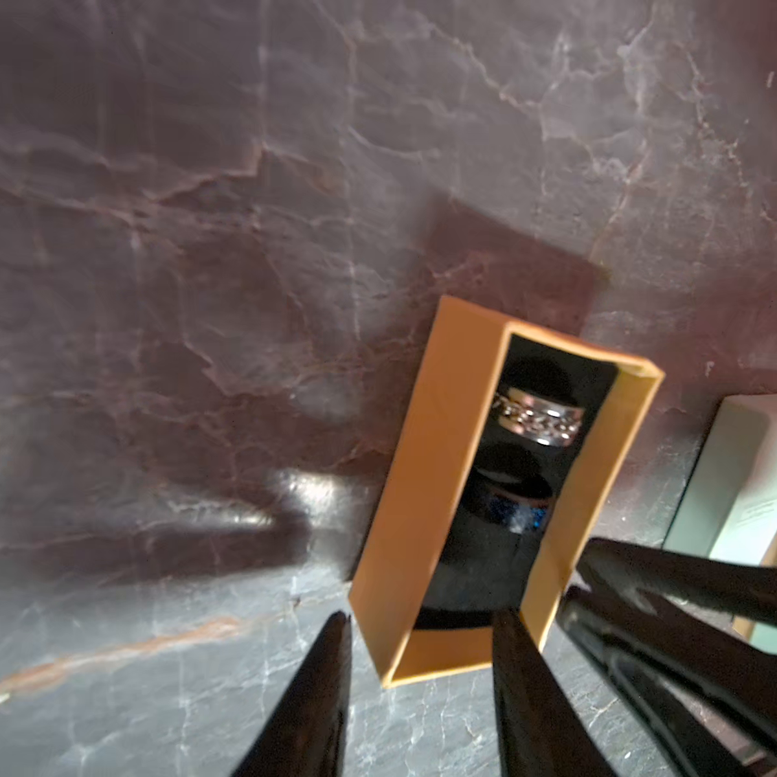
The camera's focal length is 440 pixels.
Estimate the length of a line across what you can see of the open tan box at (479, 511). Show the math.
True span ~ 5.2 cm
Opposite edges: (386, 481), (583, 545)
Span in the image = sqrt((583 - 386)**2 + (545 - 481)**2) = 207 px
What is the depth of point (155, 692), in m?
0.10
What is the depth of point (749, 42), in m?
0.11
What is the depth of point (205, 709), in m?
0.11
